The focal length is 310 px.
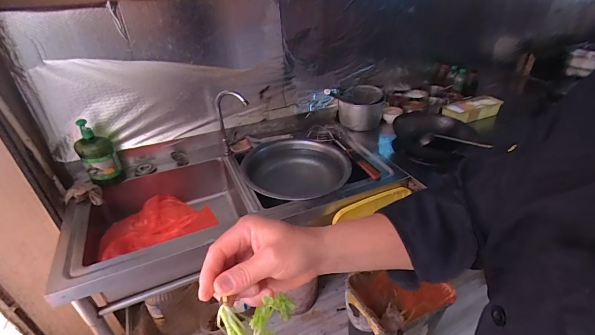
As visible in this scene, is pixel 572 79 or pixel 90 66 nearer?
pixel 90 66

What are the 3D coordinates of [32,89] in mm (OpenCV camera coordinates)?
(-872, -258, 1012)

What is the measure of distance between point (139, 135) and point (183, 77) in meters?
0.291

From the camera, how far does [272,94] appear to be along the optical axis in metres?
1.442

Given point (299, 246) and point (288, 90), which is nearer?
point (299, 246)

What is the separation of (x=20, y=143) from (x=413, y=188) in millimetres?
1341

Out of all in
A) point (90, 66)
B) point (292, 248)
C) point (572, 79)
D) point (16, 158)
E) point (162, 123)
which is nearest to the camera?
point (292, 248)

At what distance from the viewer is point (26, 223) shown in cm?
102.8

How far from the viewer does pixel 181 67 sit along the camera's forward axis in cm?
118.8

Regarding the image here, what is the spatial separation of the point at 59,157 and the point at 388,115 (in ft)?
4.837

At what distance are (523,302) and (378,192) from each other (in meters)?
0.916

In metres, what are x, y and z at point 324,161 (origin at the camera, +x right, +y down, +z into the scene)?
(0.122, -0.027, 1.413)

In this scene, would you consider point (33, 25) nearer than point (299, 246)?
No

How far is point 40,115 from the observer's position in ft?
3.447

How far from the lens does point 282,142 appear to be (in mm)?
1459

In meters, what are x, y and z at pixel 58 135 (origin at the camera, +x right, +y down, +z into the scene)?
(-0.862, -0.116, 1.107)

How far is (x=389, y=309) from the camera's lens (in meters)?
1.349

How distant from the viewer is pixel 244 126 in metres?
1.404

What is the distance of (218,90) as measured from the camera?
1.316m

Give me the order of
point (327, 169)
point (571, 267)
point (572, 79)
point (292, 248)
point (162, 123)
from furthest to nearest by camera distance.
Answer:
point (572, 79), point (327, 169), point (162, 123), point (292, 248), point (571, 267)

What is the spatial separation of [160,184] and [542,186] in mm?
1279

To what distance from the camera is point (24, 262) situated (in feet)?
3.554

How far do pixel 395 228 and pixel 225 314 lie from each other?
0.221m
